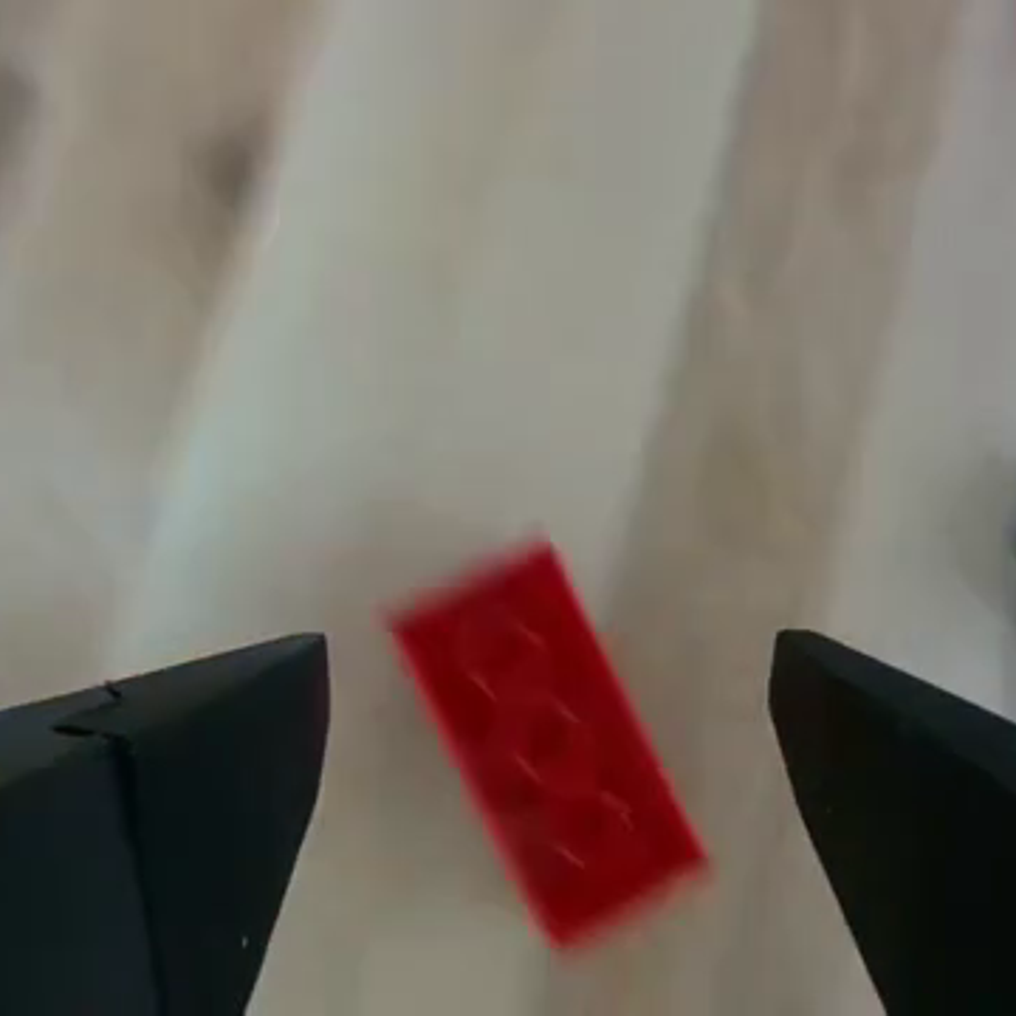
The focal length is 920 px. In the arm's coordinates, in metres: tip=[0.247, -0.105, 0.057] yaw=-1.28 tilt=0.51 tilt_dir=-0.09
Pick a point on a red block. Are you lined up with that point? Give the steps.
Red block: at (546, 740)
Going straight down, the gripper lands at: (475, 662)
Error right in the image ~ 0.012 m
Error up in the image ~ -0.014 m
Image right, in the arm's axes = (cos(yaw), sin(yaw)) = (cos(-1.28), sin(-1.28)) = (0.287, -0.958)
Image up, in the arm's axes = (-sin(yaw), cos(yaw)) = (0.958, 0.287)
Move = error right * image right + error up * image up = 0.012 * (0.287, -0.958) + (-0.014) * (0.958, 0.287) = (-0.010, -0.016) m
Goal = tip + move = (0.247, -0.105) + (-0.010, -0.016) = (0.237, -0.121) m
Distance to move = sqrt((-0.010)**2 + (-0.016)**2) = 0.019 m
Lined up (within 0.02 m)? 0.019 < 0.02, so yes
